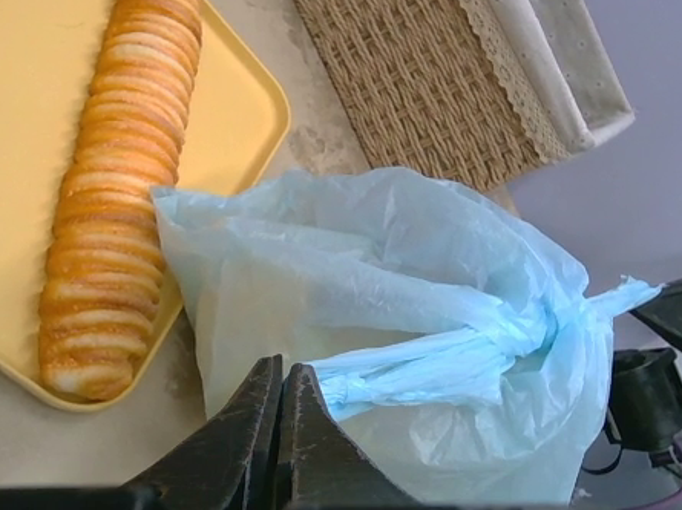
- Any idea how far point (603,281) is from point (429,425) in cm?
- 71.2 centimeters.
- Give me the depth of point (313,193). Use cm.
- 29.7 centimeters.
- Camera distance of point (429,425) in cm?
- 22.5 centimeters.
- So which is further, point (406,331) or point (570,209)?
- Point (570,209).
- Out of point (629,474) and point (339,326), which is closer in?
- Point (339,326).
- Report the depth value at point (603,281). Use cm.
- 85.2 centimeters.
- Measure the straight-line distance from point (629,474) to point (313,193). Use cm.
- 68.5 centimeters.
